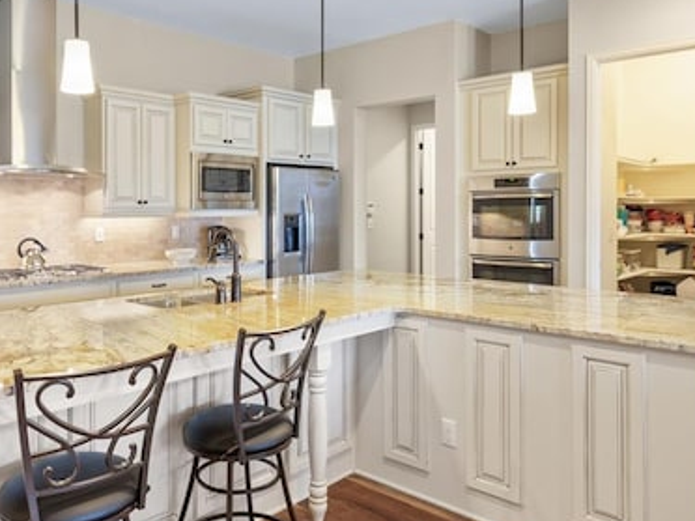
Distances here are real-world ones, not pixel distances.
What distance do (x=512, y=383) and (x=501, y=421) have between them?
0.17m

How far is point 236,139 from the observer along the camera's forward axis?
5.02 m

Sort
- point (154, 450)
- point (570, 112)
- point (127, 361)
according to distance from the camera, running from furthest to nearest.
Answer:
point (570, 112) → point (154, 450) → point (127, 361)

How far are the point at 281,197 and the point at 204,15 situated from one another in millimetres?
1590

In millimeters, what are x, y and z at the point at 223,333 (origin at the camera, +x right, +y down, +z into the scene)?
(-431, 250, 2096)

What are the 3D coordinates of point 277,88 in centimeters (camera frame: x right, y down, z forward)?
(-65, -157, 561)

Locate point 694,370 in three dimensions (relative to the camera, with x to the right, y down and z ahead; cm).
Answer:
(111, 36, 219)

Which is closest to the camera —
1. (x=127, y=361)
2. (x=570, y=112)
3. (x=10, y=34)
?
(x=127, y=361)

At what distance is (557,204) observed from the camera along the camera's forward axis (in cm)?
472

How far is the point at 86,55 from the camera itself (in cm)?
215

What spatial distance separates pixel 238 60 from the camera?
5643 mm

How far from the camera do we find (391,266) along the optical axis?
654 cm

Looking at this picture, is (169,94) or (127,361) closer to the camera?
(127,361)

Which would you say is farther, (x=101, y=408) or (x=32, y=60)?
(x=32, y=60)

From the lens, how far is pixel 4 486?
5.30ft

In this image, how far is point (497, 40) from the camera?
5582mm

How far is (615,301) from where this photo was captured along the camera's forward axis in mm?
2993

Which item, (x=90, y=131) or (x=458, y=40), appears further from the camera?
(x=458, y=40)

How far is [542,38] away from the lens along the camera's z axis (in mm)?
5319

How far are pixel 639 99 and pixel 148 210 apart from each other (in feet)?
14.0

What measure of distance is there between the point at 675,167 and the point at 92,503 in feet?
17.5

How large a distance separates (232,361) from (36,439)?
657 mm

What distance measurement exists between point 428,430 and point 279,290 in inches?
39.2
